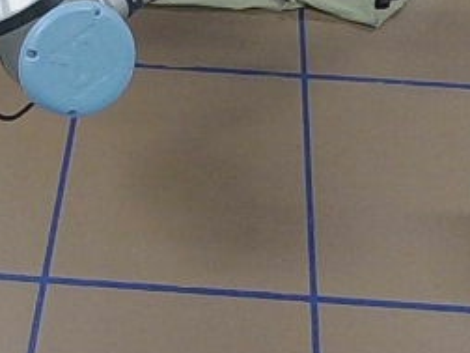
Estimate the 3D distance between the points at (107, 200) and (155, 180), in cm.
8.5
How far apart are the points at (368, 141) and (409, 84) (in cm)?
14.8
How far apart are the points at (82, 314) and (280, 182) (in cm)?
37.1
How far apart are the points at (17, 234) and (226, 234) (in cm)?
32.2
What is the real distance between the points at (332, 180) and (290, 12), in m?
0.357
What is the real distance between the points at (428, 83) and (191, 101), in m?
0.426
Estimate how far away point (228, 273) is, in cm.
102.9
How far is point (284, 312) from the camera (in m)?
0.996
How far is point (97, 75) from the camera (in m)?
0.674
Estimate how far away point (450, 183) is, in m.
1.116
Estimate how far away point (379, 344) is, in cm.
97.1
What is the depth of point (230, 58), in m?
1.260
